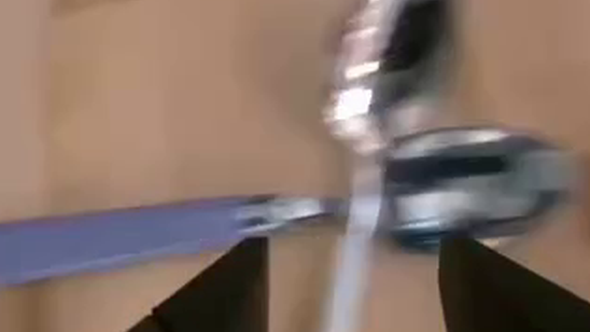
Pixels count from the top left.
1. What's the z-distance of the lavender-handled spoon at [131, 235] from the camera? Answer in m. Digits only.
0.171
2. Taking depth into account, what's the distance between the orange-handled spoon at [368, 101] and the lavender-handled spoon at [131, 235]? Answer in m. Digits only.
0.076
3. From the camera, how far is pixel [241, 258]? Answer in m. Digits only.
0.093
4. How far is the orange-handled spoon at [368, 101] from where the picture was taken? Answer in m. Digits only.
0.161
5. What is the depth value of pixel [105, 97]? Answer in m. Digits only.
0.184
